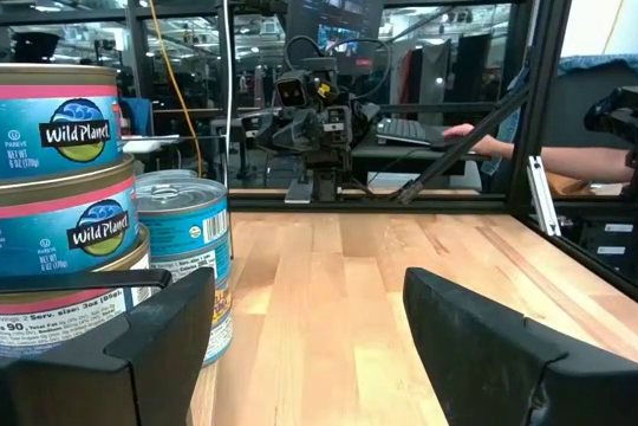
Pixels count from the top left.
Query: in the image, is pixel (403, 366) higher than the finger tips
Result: no
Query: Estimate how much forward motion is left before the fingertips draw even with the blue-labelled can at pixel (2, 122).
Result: 0.040 m
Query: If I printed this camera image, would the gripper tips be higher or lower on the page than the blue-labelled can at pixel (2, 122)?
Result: lower
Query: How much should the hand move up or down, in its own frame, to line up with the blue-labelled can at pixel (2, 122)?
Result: up 0.041 m
